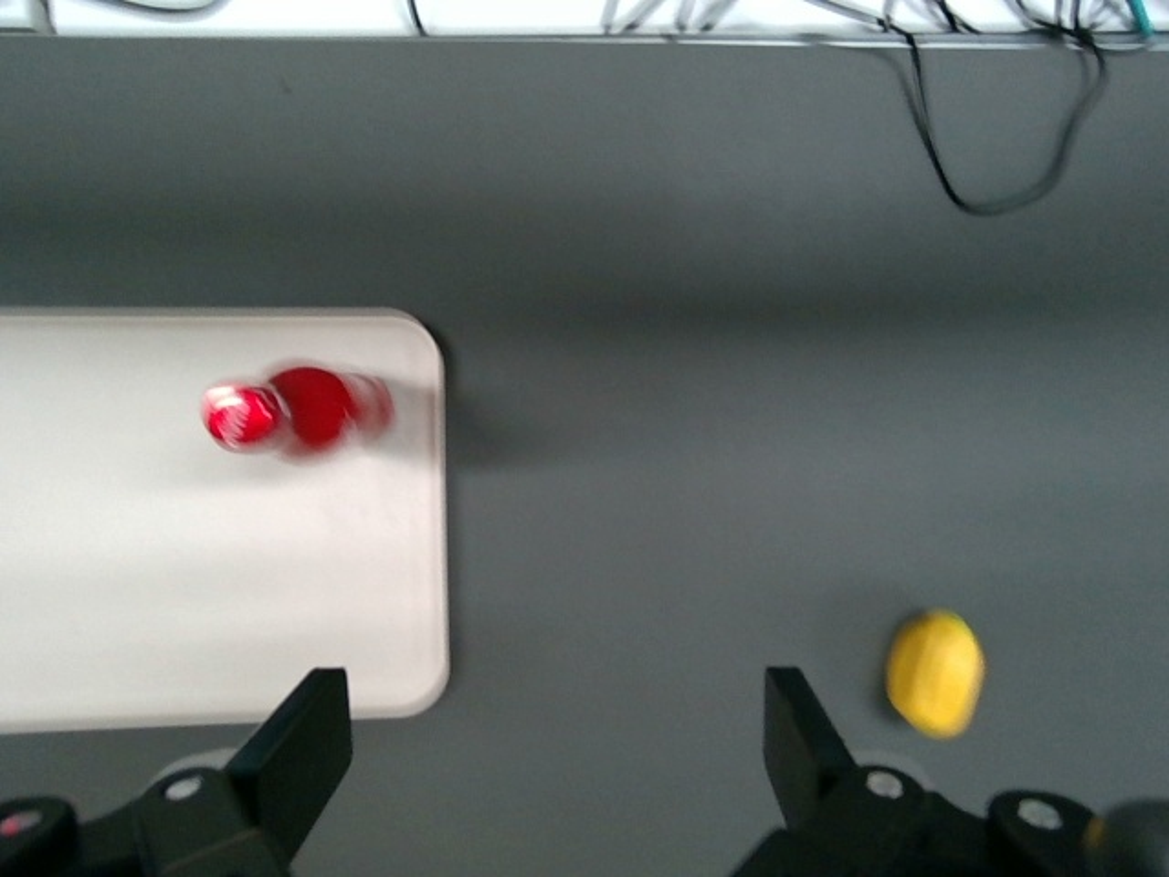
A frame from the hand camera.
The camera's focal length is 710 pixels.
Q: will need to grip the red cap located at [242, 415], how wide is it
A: 3.2 cm.
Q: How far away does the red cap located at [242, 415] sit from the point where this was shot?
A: 29.3 cm.
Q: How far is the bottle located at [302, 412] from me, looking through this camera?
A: 32.1 cm.
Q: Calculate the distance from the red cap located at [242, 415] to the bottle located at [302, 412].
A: 3.2 cm.
